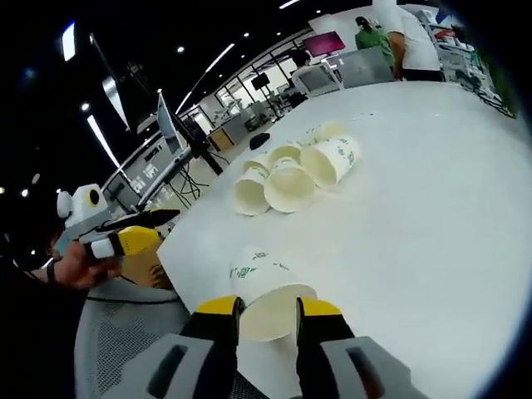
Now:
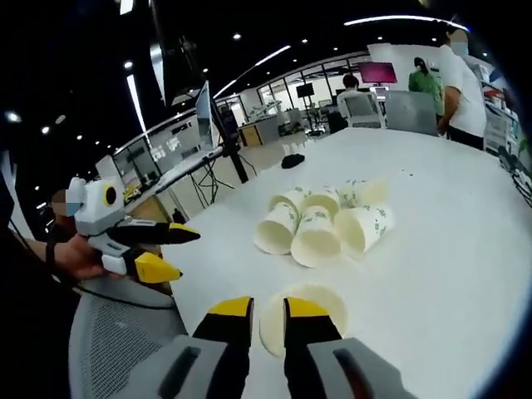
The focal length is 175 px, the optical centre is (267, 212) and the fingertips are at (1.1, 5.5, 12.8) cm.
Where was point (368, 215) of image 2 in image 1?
[329, 144]
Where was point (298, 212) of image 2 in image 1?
[267, 170]
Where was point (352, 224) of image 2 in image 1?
[317, 157]
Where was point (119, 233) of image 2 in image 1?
[106, 228]
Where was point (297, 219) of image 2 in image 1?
[267, 175]
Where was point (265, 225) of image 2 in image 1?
[240, 187]
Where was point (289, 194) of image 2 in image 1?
[256, 158]
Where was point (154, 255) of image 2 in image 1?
[136, 226]
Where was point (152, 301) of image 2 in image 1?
[156, 297]
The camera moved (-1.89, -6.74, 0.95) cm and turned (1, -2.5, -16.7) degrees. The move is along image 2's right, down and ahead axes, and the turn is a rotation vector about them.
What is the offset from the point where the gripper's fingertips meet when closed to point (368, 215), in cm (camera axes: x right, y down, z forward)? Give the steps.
Match in image 1: (329, 144)
Lens distortion: too large to triangulate
Estimated depth ≈ 21.7 cm
Right of the camera ≈ 14.3 cm
Down from the camera ≈ 0.4 cm
Offset = (right, down, depth) − fingertips = (14.3, 0.4, 21.7) − (1.1, 5.5, 12.8) = (13.2, -5.1, 8.9) cm
Would closing now pinch that exact spot? no
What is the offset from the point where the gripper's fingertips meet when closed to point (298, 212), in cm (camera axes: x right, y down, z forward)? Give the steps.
Match in image 1: (267, 170)
Lens distortion: small
Without the rotation = (267, 170) rotated by (-1, 2.5, 16.7) degrees = (286, 176)
Disparity in y = 176 − 212 = -36 px
Pixels from centre = 176 − 212 = -36 px
Depth = (focal length × move down − pixels from centre × move ahead) ÷ disparity = (175 × (-6.74) − (-36) × 0.95) ÷ (-36) = (-1179.5 − (-34.2)) ÷ (-36) = -1145.3 ÷ (-36) = 31.8 cm
Right of the camera = (x − centre x) × depth ÷ focal length = (298 − 267) × 31.8 ÷ 175 = 5.6 cm
Down from the camera = (y − centre y) × depth ÷ focal length = (212 − 212) × 31.8 ÷ 175 = 0.0 cm
Offset = (right, down, depth) − fingertips = (5.6, 0.0, 31.8) − (1.1, 5.5, 12.8) = (4.5, -5.5, 19.0) cm
Would closing now pinch that exact spot? no
